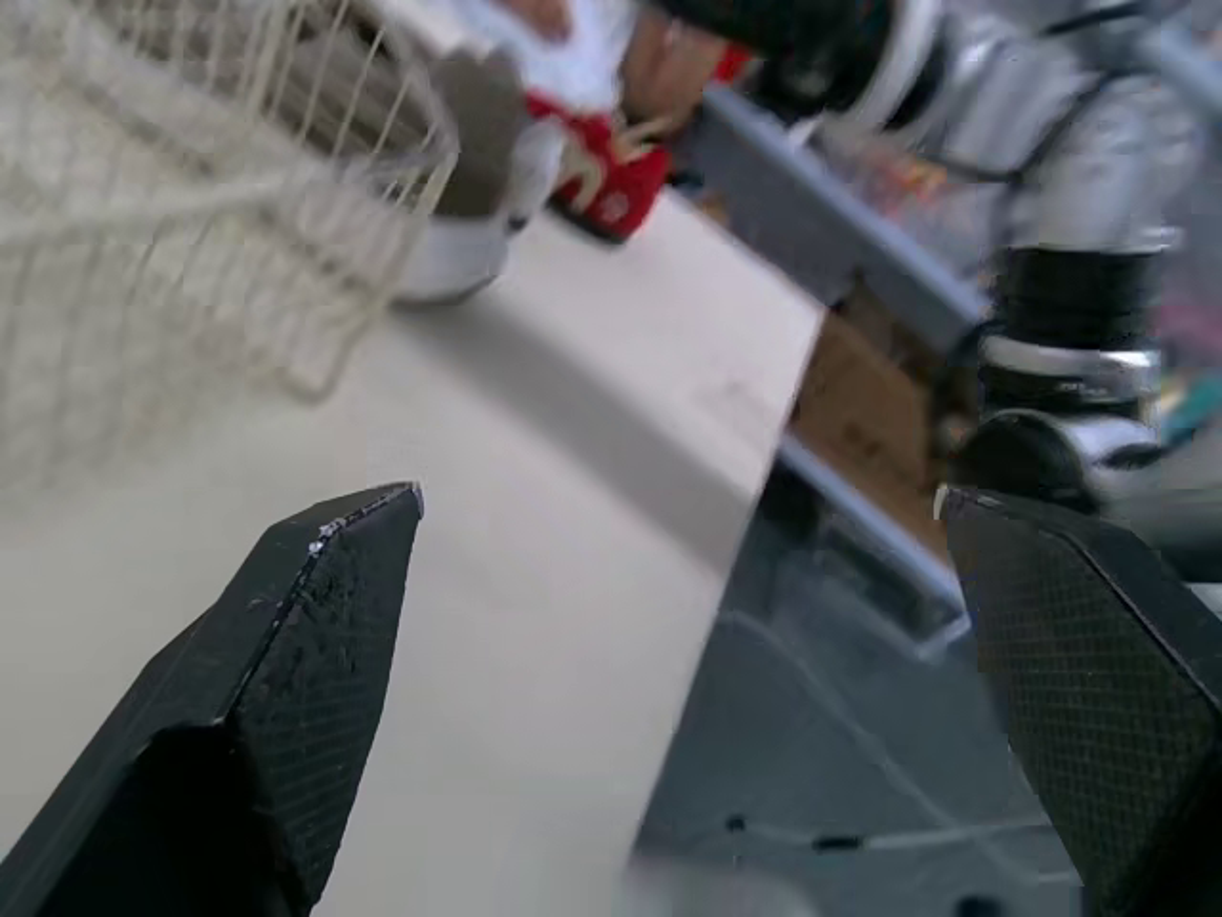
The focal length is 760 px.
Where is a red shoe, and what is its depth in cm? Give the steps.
Position in the image: (613, 172)
Opposite edges: (578, 225), (603, 115)
Apparent size = √((603 − 578)² + (225 − 115)²) = 113 px
Real size ≈ 7.3 cm
Depth = focal length × real size ÷ apparent size = 760 × 7.3 ÷ 113 = 49.1 cm
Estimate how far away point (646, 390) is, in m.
0.44
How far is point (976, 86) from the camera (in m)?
0.31
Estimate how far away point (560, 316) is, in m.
0.44
